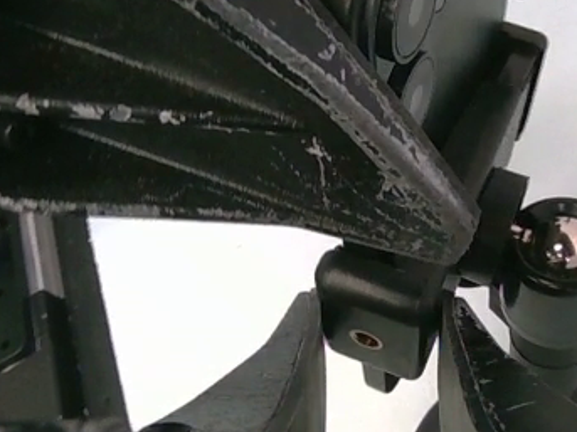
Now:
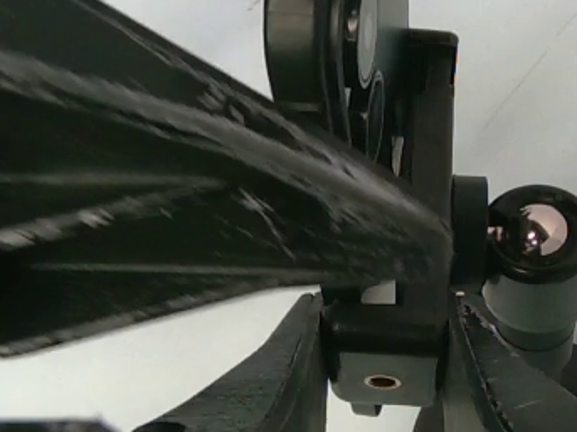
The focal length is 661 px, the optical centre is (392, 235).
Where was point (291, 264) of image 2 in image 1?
moved
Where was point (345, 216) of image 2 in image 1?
moved
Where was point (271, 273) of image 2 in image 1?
moved
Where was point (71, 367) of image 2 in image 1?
[212, 297]
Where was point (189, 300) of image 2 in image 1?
moved
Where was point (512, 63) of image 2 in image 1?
out of view
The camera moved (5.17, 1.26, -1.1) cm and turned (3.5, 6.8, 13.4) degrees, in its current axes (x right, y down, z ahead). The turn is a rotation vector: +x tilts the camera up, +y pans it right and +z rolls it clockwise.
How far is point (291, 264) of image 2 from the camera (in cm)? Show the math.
Same point in image 1: it moved, so can't triangulate
Estimated depth ≈ 10.2 cm
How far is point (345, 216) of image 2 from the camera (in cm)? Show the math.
Same point in image 1: it moved, so can't triangulate
Estimated depth ≈ 9.6 cm
